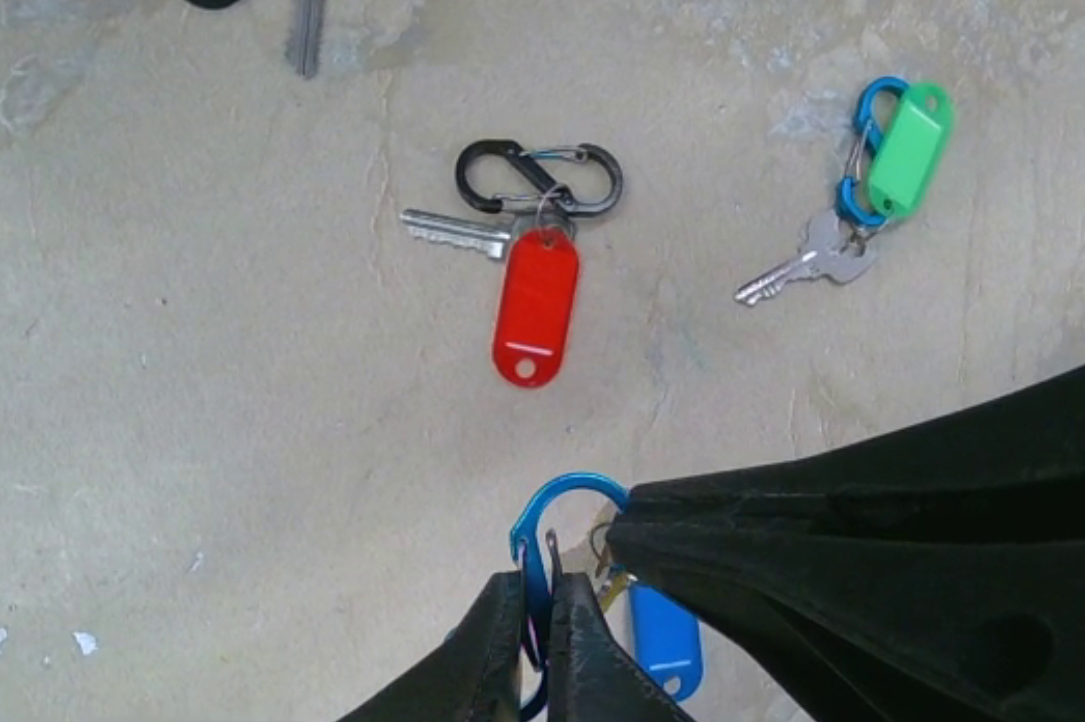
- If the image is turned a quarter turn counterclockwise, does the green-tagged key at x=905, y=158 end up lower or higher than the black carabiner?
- higher
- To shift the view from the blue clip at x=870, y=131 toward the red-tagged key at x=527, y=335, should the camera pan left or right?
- left
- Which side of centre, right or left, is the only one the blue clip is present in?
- right
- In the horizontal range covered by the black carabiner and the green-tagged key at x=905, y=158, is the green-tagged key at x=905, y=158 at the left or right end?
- right
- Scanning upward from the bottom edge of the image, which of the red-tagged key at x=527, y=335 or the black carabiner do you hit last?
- the black carabiner
